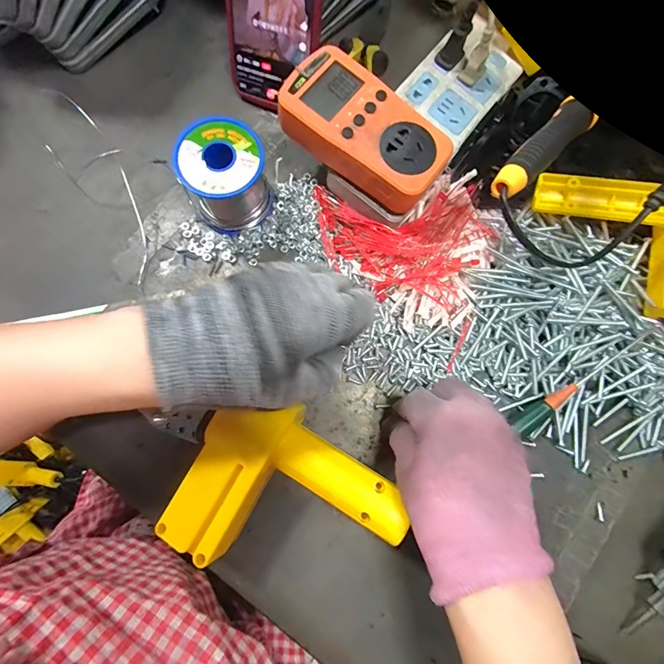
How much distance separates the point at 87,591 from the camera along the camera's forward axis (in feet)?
0.660

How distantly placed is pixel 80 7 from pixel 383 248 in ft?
1.115

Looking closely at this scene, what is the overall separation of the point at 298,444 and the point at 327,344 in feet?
0.283

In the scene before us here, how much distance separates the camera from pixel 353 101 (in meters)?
0.267

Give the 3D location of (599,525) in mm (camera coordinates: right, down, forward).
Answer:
(214, 155, 289)

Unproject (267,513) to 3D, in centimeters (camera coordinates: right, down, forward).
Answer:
(-5.0, 14.0, 27.8)

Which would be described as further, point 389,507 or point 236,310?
point 389,507

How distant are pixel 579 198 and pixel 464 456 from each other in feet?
0.826

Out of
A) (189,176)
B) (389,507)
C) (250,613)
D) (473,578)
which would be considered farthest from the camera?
(250,613)

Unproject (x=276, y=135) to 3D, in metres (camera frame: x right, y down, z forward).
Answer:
(-0.053, -0.189, 0.347)

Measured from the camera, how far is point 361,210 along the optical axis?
1.006 feet

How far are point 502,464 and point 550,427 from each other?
5.32 inches

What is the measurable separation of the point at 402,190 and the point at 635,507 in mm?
316

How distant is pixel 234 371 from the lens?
180mm

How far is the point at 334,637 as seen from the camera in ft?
0.892

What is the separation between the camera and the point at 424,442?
0.206 metres

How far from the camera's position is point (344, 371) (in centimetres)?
30.0

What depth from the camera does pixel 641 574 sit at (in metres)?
0.283

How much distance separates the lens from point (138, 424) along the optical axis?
0.960 ft

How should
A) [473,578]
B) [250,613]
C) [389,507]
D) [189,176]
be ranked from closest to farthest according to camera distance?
[473,578] → [389,507] → [189,176] → [250,613]

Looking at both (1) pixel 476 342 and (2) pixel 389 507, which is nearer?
(2) pixel 389 507

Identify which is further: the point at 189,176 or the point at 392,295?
the point at 392,295

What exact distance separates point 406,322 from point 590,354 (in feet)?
0.491
